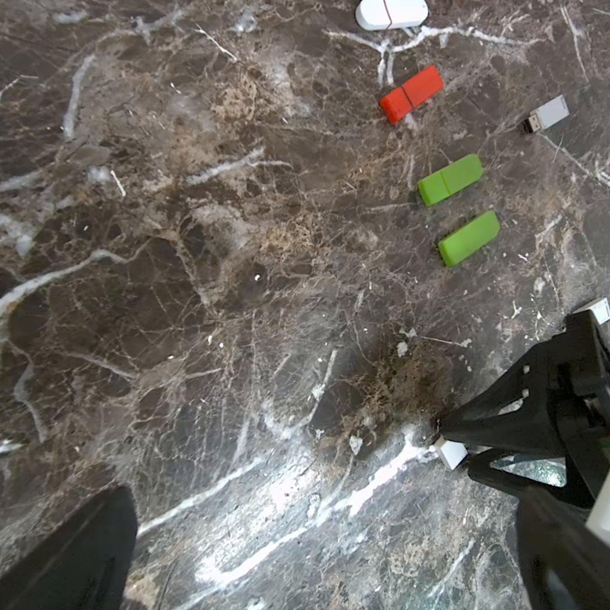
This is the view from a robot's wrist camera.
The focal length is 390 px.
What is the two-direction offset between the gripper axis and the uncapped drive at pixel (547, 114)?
The in-plane displacement from the gripper axis to the uncapped drive at pixel (547, 114) amounts to 0.192 meters right and 0.064 meters up.
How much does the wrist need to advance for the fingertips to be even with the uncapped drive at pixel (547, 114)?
About 0.294 meters along the axis.
